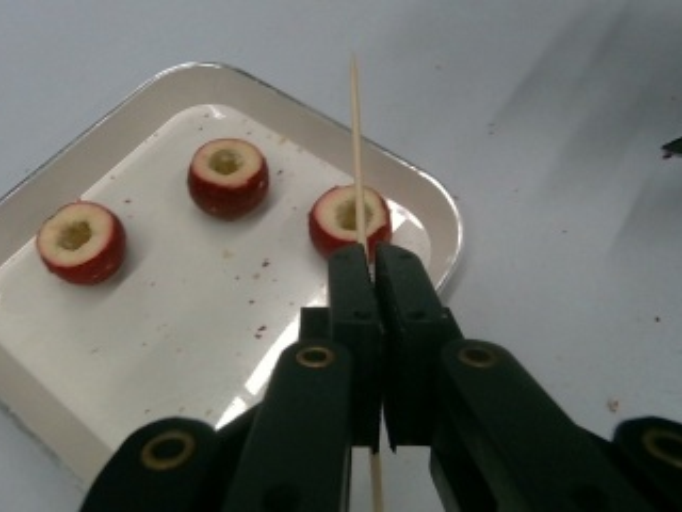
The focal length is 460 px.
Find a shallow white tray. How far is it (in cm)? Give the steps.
Location: (154, 346)
Edges: (2, 402), (344, 126)
Span in the image = sqrt((344 - 2)**2 + (402 - 126)**2) = 439 px
True span ~ 15.2 cm
Depth = focal length * true span / span in the image = 460 * 15.2 / 439 = 15.9 cm
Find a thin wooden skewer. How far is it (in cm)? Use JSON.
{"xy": [361, 214], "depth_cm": 14.6}
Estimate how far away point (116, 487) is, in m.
0.050
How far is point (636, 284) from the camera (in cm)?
17.6
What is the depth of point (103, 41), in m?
0.238
